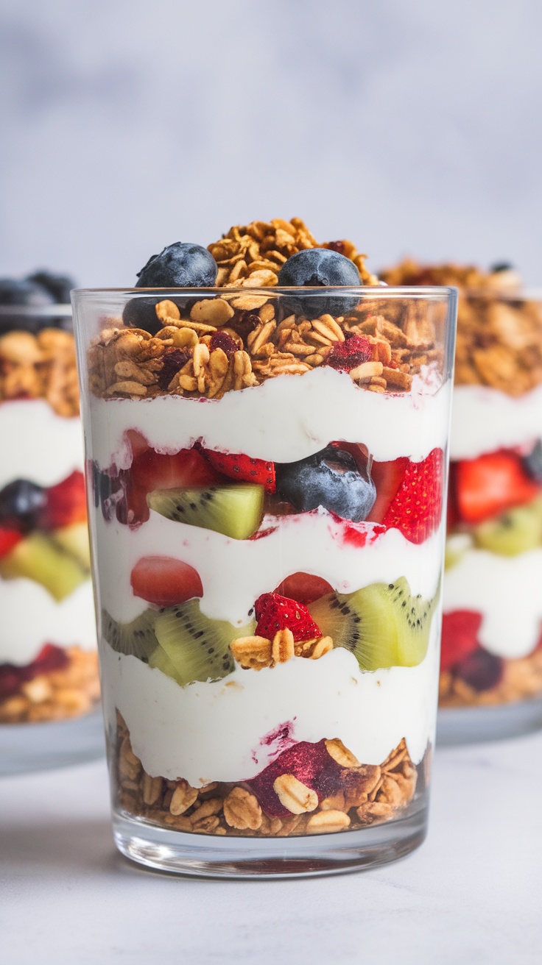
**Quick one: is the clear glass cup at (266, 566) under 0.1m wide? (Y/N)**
Y

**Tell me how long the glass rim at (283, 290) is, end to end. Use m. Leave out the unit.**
0.078

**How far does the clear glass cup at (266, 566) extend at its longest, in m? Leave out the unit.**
0.119

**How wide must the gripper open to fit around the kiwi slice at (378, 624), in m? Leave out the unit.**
0.024

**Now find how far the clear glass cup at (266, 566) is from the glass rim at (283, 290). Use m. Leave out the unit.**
0.055

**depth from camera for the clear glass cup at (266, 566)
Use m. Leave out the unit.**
0.351

